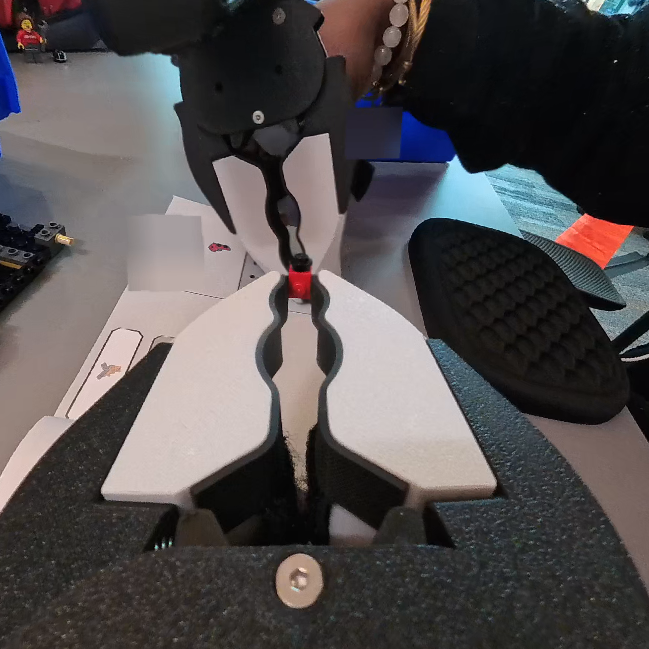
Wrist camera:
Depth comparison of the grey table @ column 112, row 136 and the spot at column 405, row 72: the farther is the grey table @ column 112, row 136.
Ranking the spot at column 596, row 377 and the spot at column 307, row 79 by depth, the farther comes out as the spot at column 596, row 377.
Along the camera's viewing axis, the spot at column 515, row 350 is 0.243 m out.
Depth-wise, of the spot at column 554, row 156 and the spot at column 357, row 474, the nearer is the spot at column 357, row 474.
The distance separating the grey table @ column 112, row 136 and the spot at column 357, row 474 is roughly 0.374 m.
